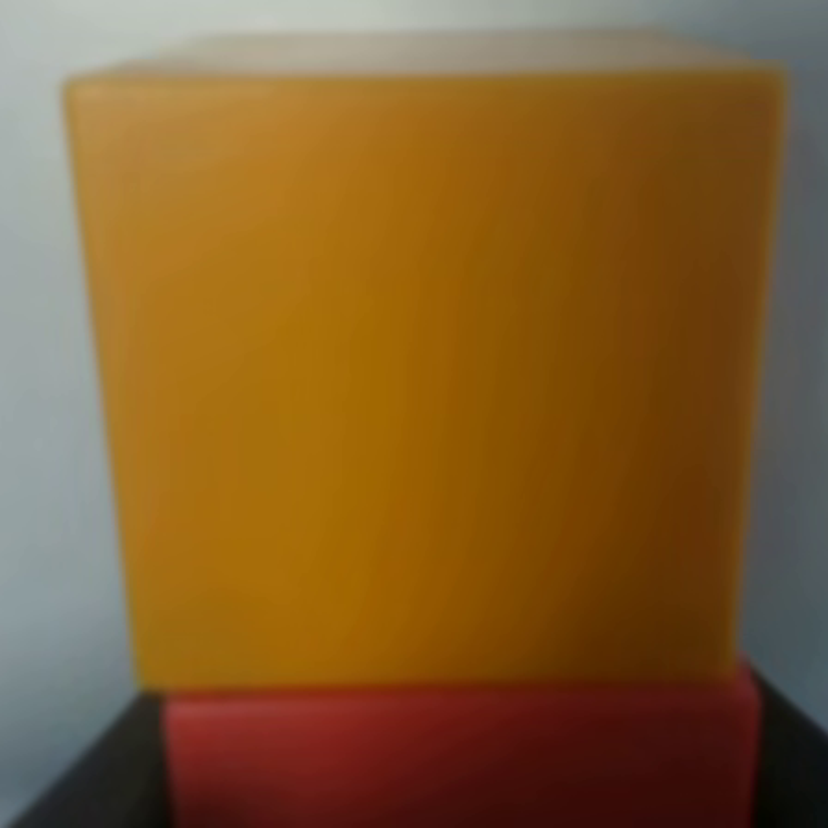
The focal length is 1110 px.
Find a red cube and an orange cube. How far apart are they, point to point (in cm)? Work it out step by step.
Red cube: at (461, 753), depth ≈ 8.9 cm
Orange cube: at (422, 366), depth ≈ 8.0 cm
Offset across the image ≈ 3.1 cm
Depth offset = 8.9 - 8.0 = 0.9 cm
Distance = sqrt(offset across the image^2 + depth offset^2) = sqrt(3.1^2 + 0.9^2) = 3.2 cm
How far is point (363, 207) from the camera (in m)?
0.076
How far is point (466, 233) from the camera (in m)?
0.076
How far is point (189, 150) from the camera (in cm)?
7.5
